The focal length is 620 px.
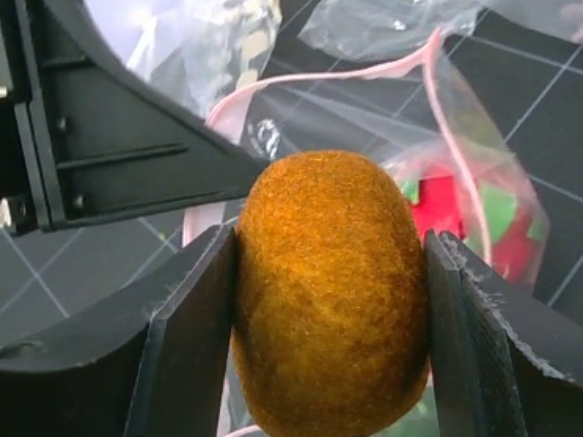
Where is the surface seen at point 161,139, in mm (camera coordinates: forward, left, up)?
(242, 50, 31)

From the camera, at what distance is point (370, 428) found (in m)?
0.13

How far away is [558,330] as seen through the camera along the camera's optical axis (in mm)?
84

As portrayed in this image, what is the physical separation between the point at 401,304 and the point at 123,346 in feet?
0.21

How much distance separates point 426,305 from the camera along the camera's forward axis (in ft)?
0.43

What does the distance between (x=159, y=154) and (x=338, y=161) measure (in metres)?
0.12

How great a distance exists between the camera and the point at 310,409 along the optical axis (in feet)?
0.41

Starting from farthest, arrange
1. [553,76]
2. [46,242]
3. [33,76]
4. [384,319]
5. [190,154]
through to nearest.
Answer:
[46,242] > [553,76] > [190,154] > [33,76] > [384,319]

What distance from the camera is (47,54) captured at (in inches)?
9.01

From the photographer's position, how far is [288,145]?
0.26 m

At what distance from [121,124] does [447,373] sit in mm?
169

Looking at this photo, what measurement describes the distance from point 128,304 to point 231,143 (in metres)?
0.16

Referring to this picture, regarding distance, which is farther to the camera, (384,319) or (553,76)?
(553,76)

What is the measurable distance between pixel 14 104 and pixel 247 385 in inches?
5.83

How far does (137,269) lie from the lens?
584mm

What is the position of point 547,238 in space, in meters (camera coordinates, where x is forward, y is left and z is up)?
(0.419, -0.179, -0.014)

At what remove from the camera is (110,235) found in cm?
61.7

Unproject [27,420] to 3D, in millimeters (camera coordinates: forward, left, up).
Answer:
(52, 21, -16)

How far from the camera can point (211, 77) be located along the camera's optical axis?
64.4 centimetres

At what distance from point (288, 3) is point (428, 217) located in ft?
1.50

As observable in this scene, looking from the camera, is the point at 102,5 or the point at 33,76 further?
the point at 102,5

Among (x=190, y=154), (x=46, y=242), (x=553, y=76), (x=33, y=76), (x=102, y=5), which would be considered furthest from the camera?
(x=102, y=5)
